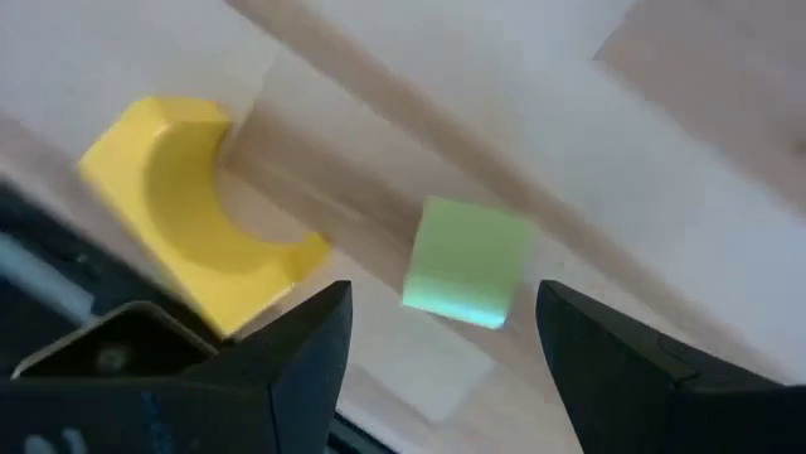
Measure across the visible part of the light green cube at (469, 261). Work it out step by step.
Real size ≈ 3.3 cm
Edge pixels: (454, 320), (483, 207)
Size in pixels = √((483 − 454)² + (320 − 207)²) = 117 px
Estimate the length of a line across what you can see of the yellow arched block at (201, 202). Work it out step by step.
Real size ≈ 6.8 cm
Edge pixels: (124, 110), (281, 296)
Size in pixels = √((281 − 124)² + (296 − 110)²) = 243 px
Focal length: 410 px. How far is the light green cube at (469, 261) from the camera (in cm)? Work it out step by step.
Distance from the camera = focal length × real size / size in pixels = 410 × 3.3 / 117 = 11.6 cm
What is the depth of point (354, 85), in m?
0.118
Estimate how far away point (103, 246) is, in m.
0.140
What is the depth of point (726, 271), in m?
0.120
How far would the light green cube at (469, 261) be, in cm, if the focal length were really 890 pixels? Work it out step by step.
Distance from the camera = focal length × real size / size in pixels = 890 × 3.3 / 117 = 25.1 cm
